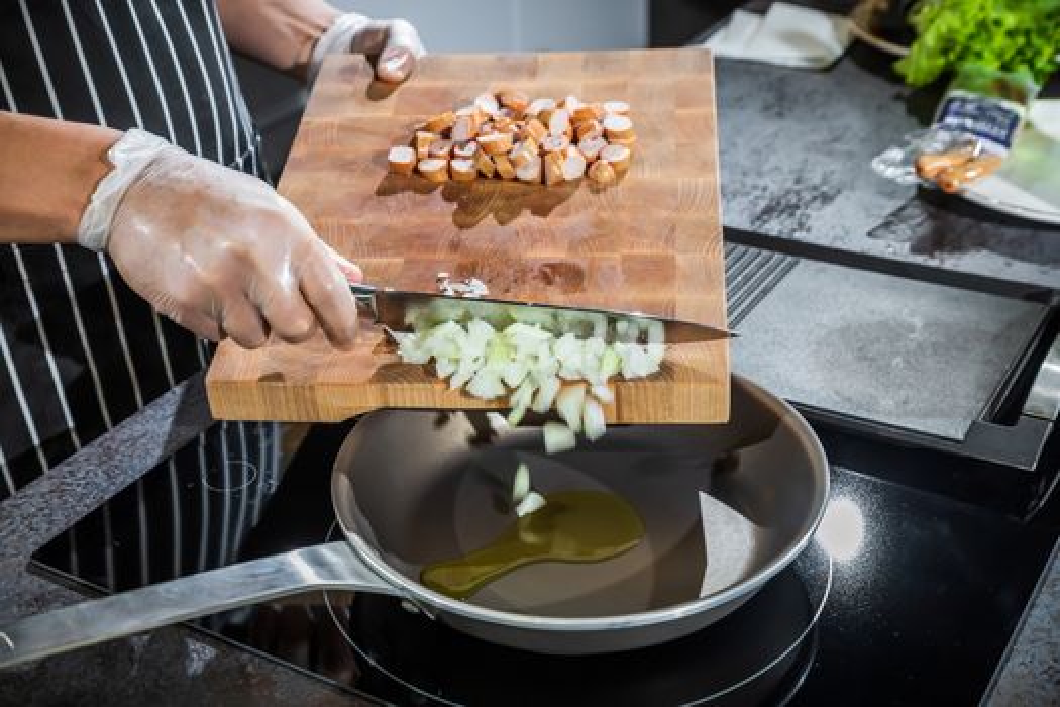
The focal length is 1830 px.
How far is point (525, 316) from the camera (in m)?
0.953
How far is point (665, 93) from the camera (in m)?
1.190
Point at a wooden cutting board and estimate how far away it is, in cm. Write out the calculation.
Location: (505, 231)
Edges: (219, 348), (715, 186)
Size in the image = √((715 − 219)² + (348 − 186)²) = 522 px
True size ≈ 30.6 cm
Distance from the camera = focal length × true size ÷ size in the image = 1830 × 30.6 ÷ 522 = 107.3 cm
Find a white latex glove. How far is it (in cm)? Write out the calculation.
Location: (217, 249)
Edges: (101, 182), (356, 326)
Size in the image = √((356 − 101)² + (326 − 182)²) = 293 px
True size ≈ 15.4 cm
Distance from the camera = focal length × true size ÷ size in the image = 1830 × 15.4 ÷ 293 = 96.2 cm
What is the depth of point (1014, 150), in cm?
135.3
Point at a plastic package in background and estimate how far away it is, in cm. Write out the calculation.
Location: (964, 132)
Edges: (893, 180), (1030, 79)
Size in the image = √((1030 − 893)² + (180 − 79)²) = 170 px
True size ≈ 12.6 cm
Distance from the camera = focal length × true size ÷ size in the image = 1830 × 12.6 ÷ 170 = 135.6 cm
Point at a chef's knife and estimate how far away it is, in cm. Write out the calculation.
Location: (509, 310)
Edges: (360, 301), (731, 334)
Size in the image = √((731 − 360)² + (334 − 301)²) = 372 px
True size ≈ 19.5 cm
Distance from the camera = focal length × true size ÷ size in the image = 1830 × 19.5 ÷ 372 = 95.9 cm
